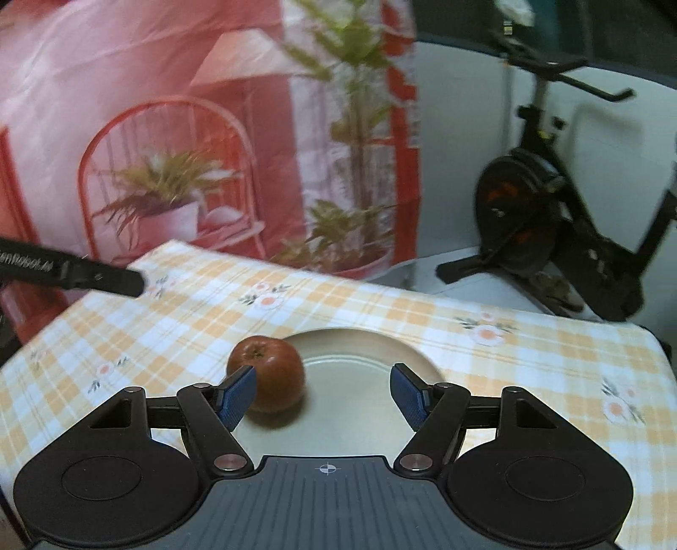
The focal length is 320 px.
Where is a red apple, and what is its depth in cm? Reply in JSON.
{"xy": [271, 372], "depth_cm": 22.6}
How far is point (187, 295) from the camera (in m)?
0.433
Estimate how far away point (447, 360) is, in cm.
28.8
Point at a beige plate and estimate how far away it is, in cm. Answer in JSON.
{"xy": [360, 368], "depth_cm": 28.2}
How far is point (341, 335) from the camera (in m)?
0.298
